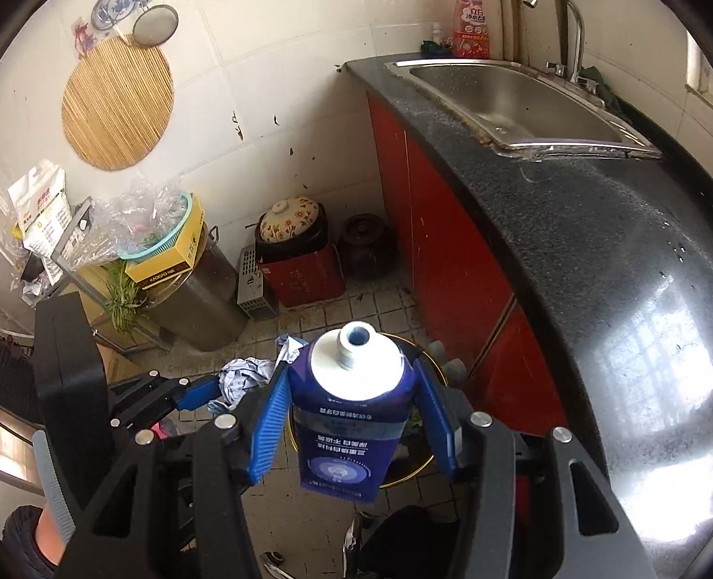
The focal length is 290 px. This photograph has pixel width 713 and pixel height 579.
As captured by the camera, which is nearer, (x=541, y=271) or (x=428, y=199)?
(x=541, y=271)

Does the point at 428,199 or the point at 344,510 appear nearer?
the point at 428,199

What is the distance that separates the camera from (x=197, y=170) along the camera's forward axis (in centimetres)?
83.0

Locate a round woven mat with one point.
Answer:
(118, 101)

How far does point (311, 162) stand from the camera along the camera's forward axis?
924 mm

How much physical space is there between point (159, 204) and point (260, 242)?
379 millimetres

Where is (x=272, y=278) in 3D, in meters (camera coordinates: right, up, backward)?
(-0.297, 0.040, -0.985)

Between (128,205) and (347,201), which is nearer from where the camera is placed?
(128,205)

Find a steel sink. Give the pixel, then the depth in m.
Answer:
(513,103), 0.521 m

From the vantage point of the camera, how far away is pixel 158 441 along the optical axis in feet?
0.195

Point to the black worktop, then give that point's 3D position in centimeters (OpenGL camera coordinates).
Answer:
(559, 215), at (16.8, 6.2, -18.6)

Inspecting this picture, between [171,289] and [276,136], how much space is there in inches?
23.95

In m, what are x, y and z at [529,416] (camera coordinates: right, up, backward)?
(0.197, -0.142, -0.255)

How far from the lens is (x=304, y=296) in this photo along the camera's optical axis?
42.80 inches

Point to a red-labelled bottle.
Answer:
[472,26]

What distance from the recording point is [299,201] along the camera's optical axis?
0.949 metres

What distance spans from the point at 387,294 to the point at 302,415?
997 millimetres

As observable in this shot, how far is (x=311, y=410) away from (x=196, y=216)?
0.965 m

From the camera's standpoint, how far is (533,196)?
203 mm

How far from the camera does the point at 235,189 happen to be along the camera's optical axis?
0.940 m

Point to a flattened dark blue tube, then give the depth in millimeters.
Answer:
(352, 409), 103 millimeters

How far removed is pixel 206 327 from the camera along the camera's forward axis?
0.965 m
